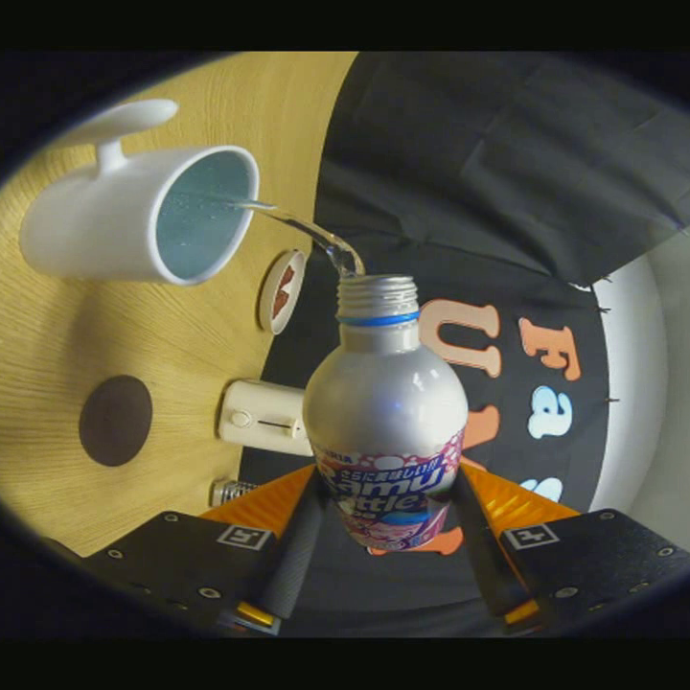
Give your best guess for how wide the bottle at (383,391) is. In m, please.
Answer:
Just about 0.060 m.
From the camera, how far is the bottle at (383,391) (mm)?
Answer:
Around 100 mm.
